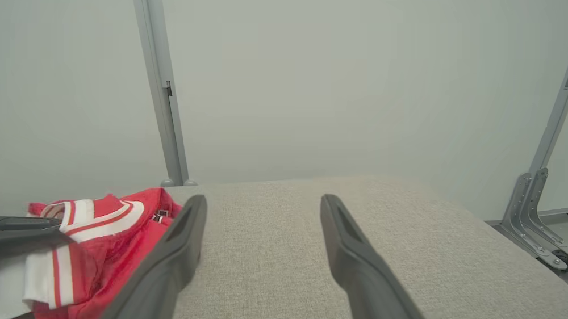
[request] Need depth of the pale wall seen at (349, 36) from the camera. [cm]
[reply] 65.2
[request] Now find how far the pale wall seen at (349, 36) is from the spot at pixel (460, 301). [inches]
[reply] 22.4
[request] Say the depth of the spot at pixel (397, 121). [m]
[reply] 0.736
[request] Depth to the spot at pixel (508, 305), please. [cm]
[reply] 24.9
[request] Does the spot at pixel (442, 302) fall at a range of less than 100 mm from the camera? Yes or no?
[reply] no
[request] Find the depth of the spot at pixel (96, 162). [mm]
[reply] 697
